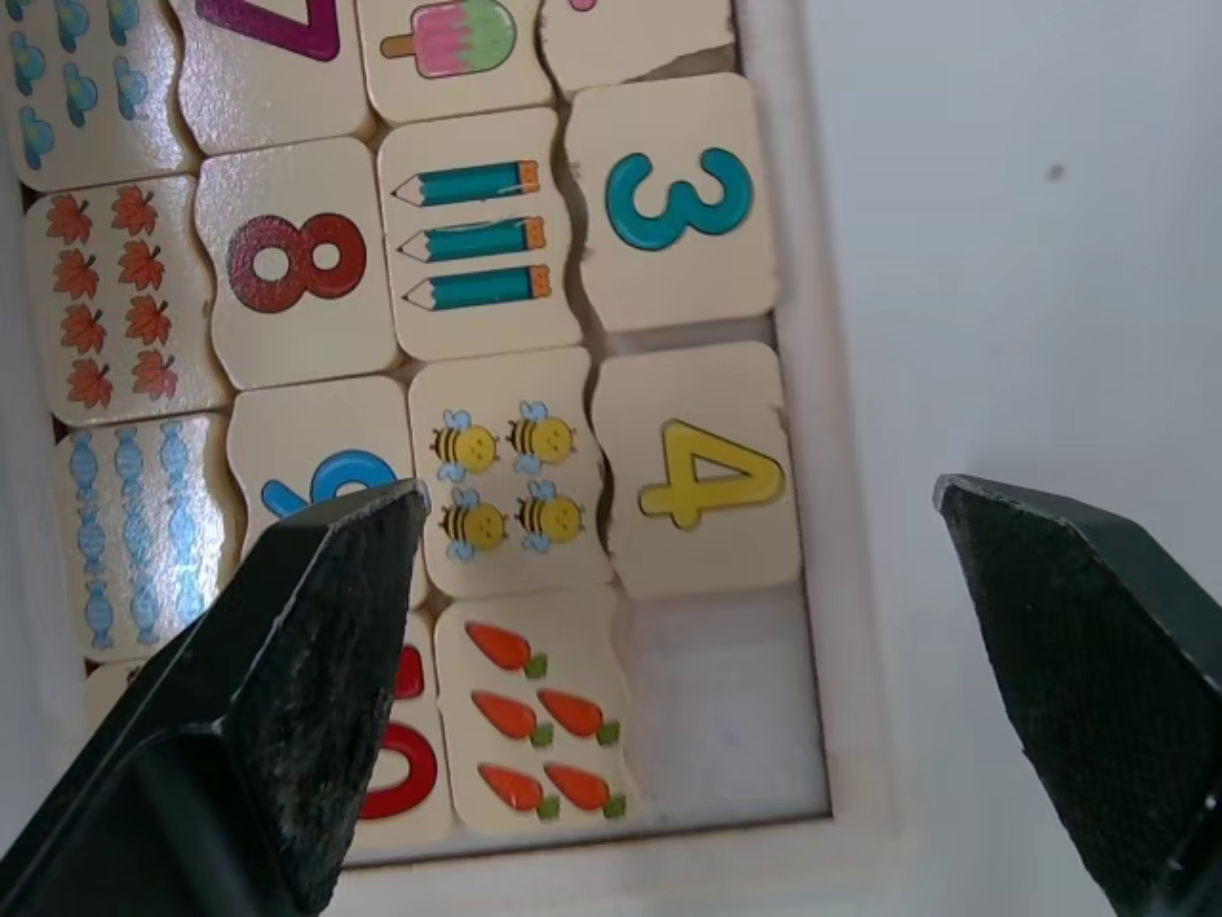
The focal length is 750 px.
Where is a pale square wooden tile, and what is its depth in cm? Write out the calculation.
Position in the image: (308, 444)
Opposite edges: (234, 473), (410, 449)
Apparent size = √((410 - 234)² + (473 - 449)²) = 178 px
Real size ≈ 2.7 cm
Distance = focal length × real size / apparent size = 750 × 2.7 / 178 = 11.4 cm
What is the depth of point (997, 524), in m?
0.09
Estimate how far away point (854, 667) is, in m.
0.11
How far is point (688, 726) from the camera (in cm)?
11.1
